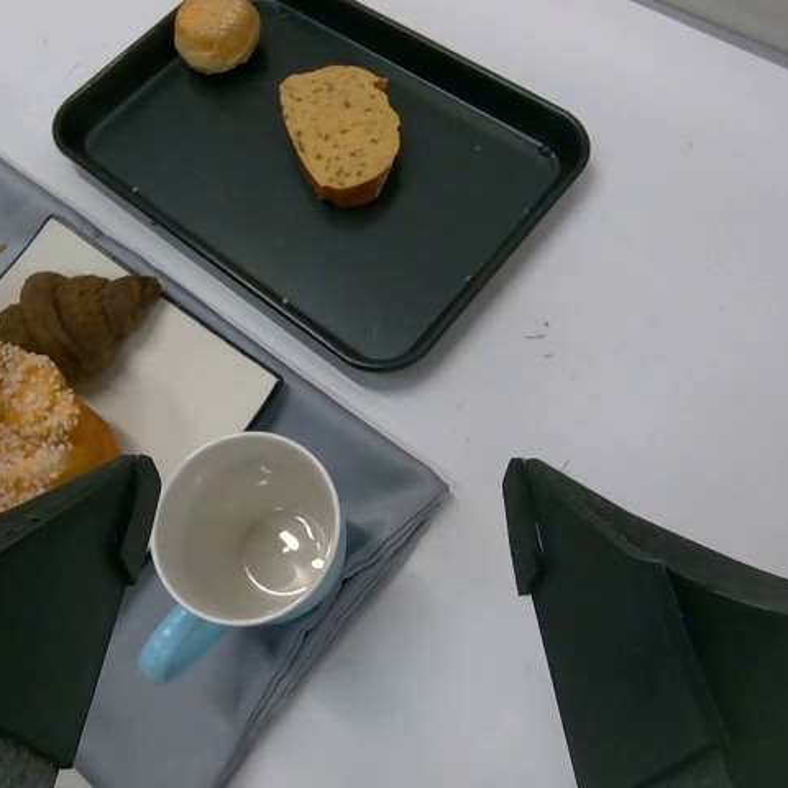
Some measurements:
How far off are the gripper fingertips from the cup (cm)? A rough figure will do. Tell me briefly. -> Straight-line range from the fingertips to the cup: 22 centimeters.
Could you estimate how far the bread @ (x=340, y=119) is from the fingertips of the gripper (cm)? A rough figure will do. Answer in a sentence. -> From the fingertips, the distance to the bread @ (x=340, y=119) comes to 37 centimeters.
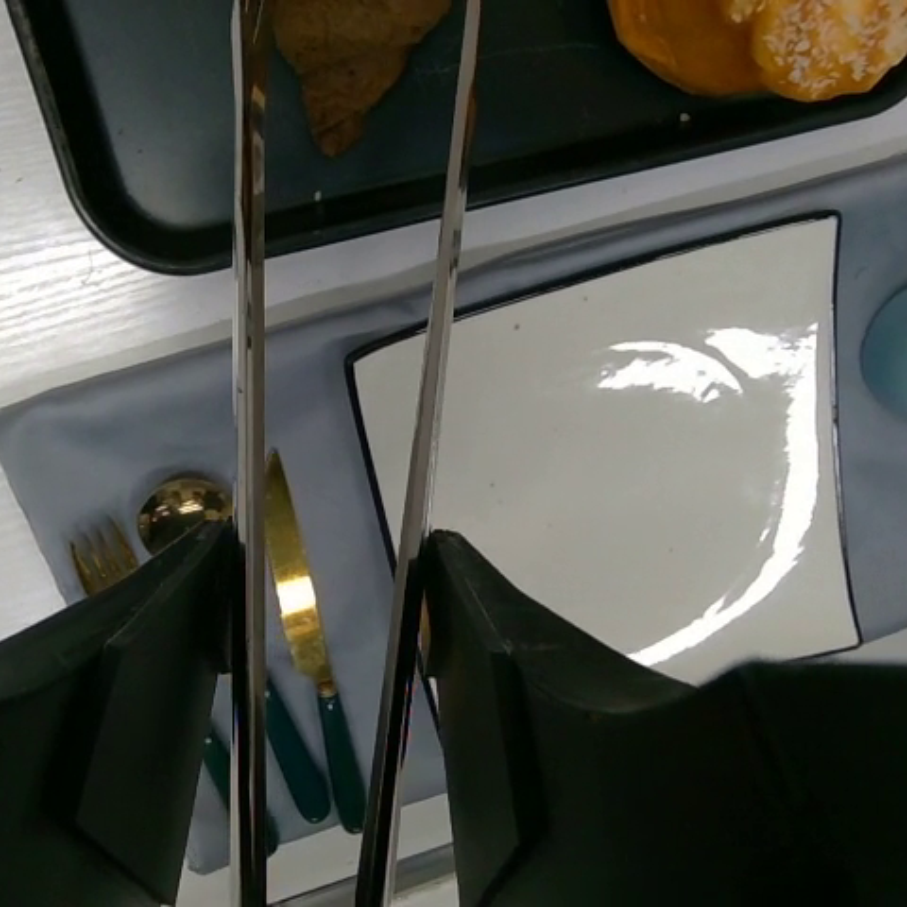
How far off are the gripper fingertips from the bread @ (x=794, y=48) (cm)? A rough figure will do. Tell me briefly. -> Straight-line range from the fingertips to the bread @ (x=794, y=48): 21 centimeters.
